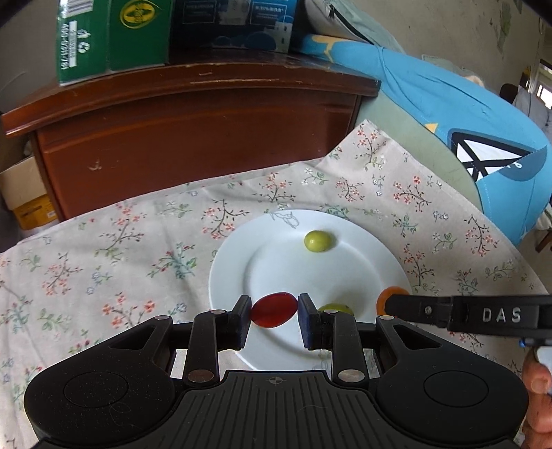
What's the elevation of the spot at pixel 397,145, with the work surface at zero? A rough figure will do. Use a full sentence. Relative to the work surface, the height of the spot at pixel 397,145 is 80 mm.
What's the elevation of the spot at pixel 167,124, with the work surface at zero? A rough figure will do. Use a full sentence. Relative to the work surface, the height of the spot at pixel 167,124 is 95 mm.
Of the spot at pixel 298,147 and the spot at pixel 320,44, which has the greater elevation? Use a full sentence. The one that's higher is the spot at pixel 320,44.
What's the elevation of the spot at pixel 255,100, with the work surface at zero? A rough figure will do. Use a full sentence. Measured up from the work surface, the spot at pixel 255,100 is at 111 mm.
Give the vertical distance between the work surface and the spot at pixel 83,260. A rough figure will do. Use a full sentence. The spot at pixel 83,260 is 0 mm above the work surface.
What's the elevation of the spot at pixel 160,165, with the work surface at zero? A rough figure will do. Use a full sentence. Measured up from the work surface, the spot at pixel 160,165 is at 44 mm.
